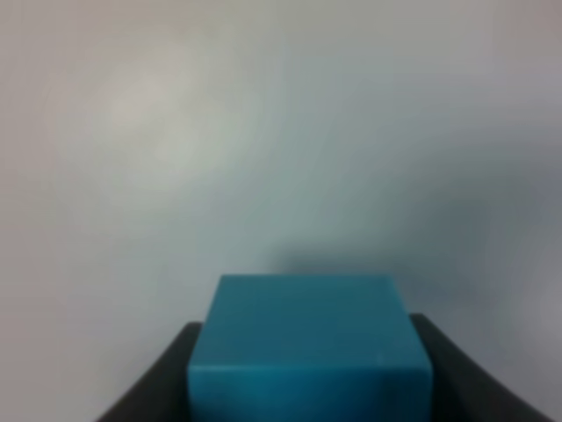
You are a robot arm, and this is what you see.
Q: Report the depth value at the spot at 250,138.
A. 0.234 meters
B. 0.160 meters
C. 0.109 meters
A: B
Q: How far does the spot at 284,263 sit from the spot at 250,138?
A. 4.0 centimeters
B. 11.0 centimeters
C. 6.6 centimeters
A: A
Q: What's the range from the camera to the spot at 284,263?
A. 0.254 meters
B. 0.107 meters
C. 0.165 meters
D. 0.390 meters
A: C
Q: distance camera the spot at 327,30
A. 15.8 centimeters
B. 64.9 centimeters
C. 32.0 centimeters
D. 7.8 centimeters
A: A
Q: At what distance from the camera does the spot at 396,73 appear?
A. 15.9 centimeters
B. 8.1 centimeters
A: A
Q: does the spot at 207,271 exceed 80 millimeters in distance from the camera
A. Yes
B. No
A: A
